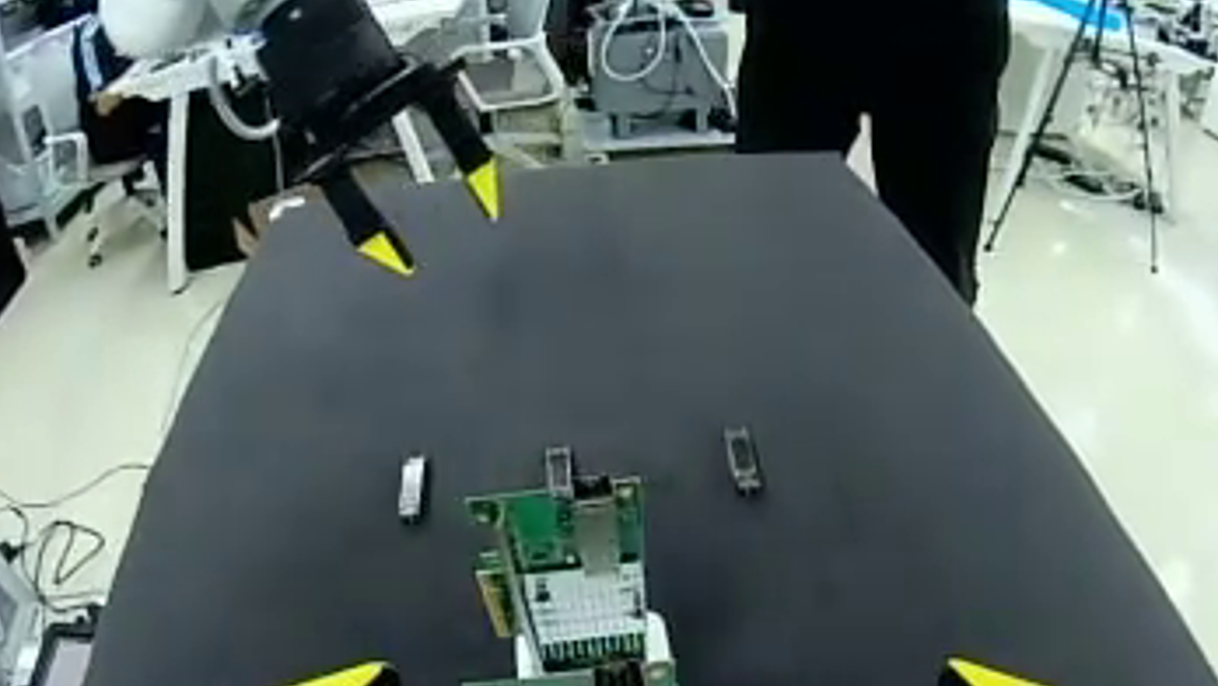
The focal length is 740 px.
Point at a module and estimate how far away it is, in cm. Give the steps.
Location: (561, 579)
Edges: (481, 585), (641, 563)
Span in pixels = sqrt((641 - 481)**2 + (585 - 563)**2) = 162 px
Actual span ~ 6.7 cm
Depth = focal length * actual span / span in pixels = 740 * 6.7 / 162 = 30.6 cm
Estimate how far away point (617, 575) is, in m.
0.291
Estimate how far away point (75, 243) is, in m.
2.468
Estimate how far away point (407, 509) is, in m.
0.434
